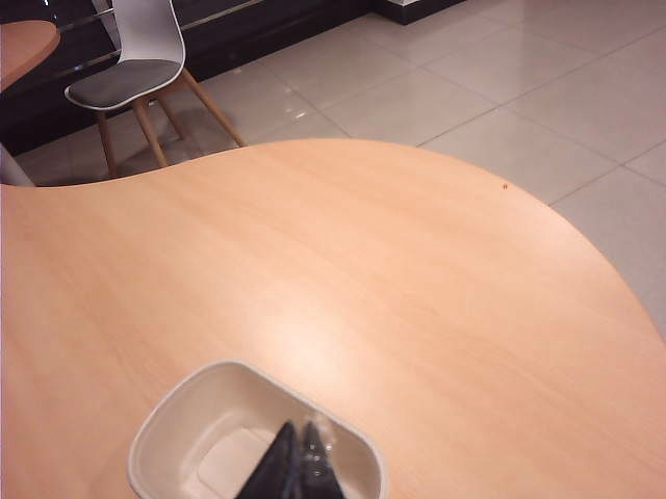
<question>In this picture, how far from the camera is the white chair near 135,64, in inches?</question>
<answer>79.1in</answer>
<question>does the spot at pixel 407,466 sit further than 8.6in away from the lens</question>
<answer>Yes</answer>
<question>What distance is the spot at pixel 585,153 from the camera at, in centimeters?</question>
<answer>176.7cm</answer>
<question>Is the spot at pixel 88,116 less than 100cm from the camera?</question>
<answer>No</answer>
